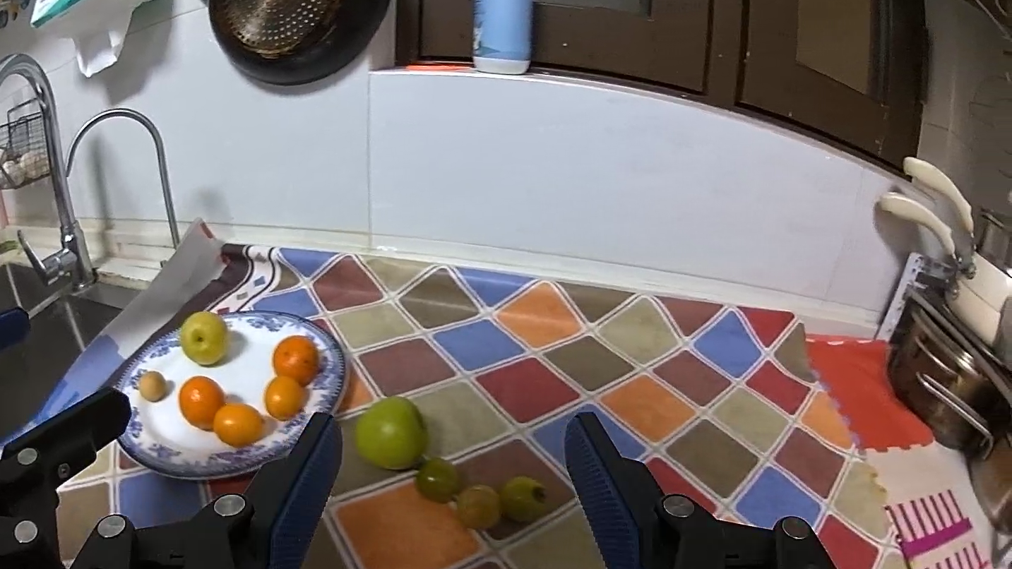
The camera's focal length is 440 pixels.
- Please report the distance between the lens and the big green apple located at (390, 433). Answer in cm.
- approximately 26.3 centimeters
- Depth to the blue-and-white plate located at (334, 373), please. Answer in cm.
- approximately 34.7 centimeters
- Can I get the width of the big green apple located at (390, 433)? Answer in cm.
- approximately 4.9 centimeters
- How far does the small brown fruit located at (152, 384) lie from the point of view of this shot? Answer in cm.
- approximately 29.8 centimeters
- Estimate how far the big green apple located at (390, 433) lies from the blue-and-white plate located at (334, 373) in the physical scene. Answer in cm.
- approximately 10.5 centimeters
